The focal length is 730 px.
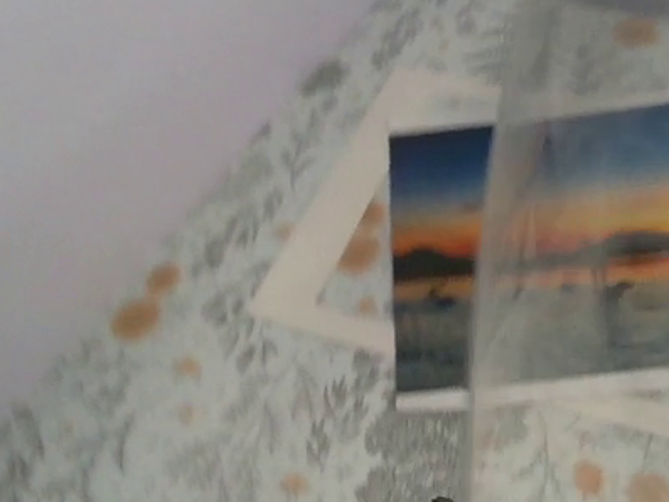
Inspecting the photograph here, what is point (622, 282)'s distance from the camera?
0.52m

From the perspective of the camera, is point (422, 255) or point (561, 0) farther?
point (561, 0)

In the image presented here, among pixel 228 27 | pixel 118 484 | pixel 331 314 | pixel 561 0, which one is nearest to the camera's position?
pixel 118 484

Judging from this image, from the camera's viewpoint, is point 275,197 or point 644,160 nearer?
point 644,160

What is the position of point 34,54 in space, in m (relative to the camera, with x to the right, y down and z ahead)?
(-0.184, -0.122, 0.491)

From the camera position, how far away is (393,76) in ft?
2.36

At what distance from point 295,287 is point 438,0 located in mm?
381

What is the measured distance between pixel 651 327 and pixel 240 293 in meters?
0.32

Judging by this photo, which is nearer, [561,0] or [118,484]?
[118,484]

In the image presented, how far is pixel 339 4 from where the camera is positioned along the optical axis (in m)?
0.75

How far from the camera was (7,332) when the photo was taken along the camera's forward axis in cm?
54.8

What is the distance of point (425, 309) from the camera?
1.798ft

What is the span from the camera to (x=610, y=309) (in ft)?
1.68

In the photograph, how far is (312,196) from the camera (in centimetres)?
64.4

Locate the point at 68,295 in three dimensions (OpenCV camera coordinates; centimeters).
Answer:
(-19.7, 3.4, 58.3)

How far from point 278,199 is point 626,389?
0.33 meters

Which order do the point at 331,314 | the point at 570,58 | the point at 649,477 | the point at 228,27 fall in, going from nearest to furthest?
the point at 649,477, the point at 331,314, the point at 228,27, the point at 570,58

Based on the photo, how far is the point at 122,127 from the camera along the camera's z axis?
0.57 meters

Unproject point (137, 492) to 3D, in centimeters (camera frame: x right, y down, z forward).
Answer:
(-13.1, 16.4, 51.0)

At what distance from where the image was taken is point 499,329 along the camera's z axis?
1.715ft

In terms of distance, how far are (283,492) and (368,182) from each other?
0.903ft

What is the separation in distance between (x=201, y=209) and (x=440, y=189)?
20.9cm

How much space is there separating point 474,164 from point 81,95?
0.31 meters
